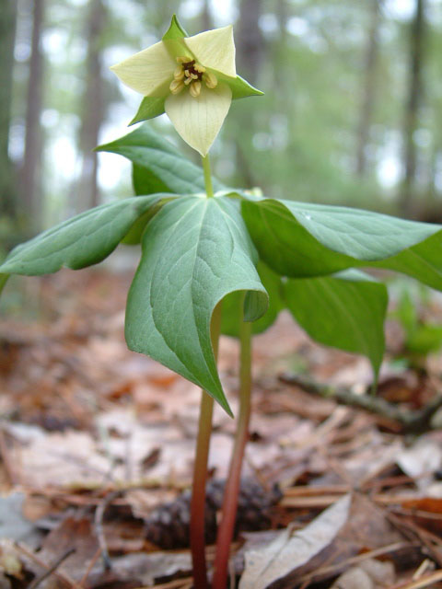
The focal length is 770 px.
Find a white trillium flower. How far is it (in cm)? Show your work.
Location: (188, 82)
Opposite edges: (129, 58), (261, 93)
Apparent size = √((261 - 129)² + (93 - 58)²) = 137 px
Actual size ≈ 6.6 cm
Distance = focal length · actual size / apparent size = 770 · 6.6 / 137 = 37.1 cm
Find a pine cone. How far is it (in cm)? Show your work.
Location: (180, 513)
Opposite edges: (145, 530), (281, 496)
Apparent size = √((281 - 145)² + (530 - 496)²) = 140 px
Actual size ≈ 8.9 cm
Distance = focal length · actual size / apparent size = 770 · 8.9 / 140 = 49.0 cm
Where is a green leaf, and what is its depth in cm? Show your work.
Location: (190, 284)
Opposite edges: (171, 369), (210, 198)
Apparent size = √((210 - 171)² + (369 - 198)²) = 175 px
Actual size ≈ 7.9 cm
Distance = focal length · actual size / apparent size = 770 · 7.9 / 175 = 34.8 cm
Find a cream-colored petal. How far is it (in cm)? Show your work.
Location: (199, 115)
Opposite edges: (181, 136), (225, 85)
Apparent size = √((225 - 181)² + (136 - 85)²) = 67 px
Actual size ≈ 3.3 cm
Distance = focal length · actual size / apparent size = 770 · 3.3 / 67 = 37.9 cm
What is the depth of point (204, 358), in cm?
32.3
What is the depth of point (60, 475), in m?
0.604
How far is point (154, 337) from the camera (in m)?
0.337
